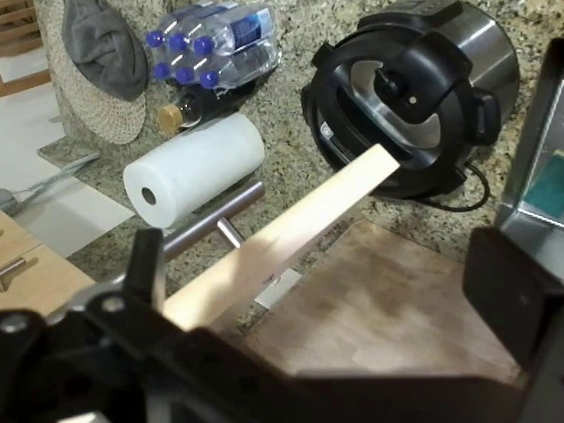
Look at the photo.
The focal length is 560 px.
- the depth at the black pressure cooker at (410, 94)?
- ~0.692 m
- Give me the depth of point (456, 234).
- ~1.064 m
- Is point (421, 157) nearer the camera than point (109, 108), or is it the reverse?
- point (421, 157)
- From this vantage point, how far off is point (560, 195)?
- ~1.072 m
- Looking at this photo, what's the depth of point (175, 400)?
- ~0.090 m
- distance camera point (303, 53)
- ~1.071 m
